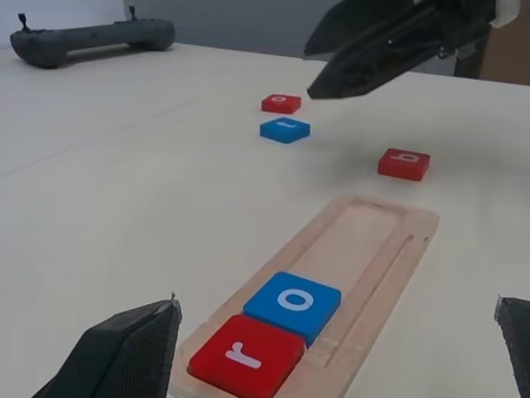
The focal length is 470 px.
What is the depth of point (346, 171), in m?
0.329
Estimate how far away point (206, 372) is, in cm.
15.5
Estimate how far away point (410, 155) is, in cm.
34.3
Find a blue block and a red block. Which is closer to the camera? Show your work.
Blue block: pixel (285, 128), depth ≈ 38.4 cm
Red block: pixel (403, 164), depth ≈ 32.6 cm
Depths: 32.6 < 38.4
Answer: red block
